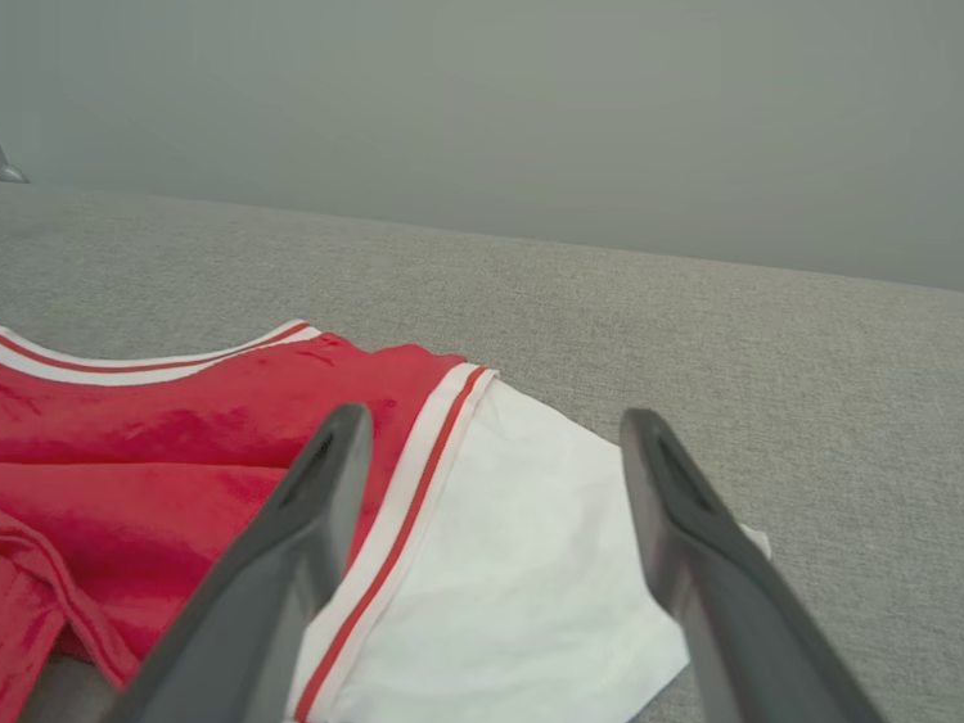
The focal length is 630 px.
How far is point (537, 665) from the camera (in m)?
0.176
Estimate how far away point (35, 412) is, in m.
0.235
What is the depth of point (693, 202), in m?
0.544
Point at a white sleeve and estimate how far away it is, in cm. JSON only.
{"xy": [522, 649], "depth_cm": 17.9}
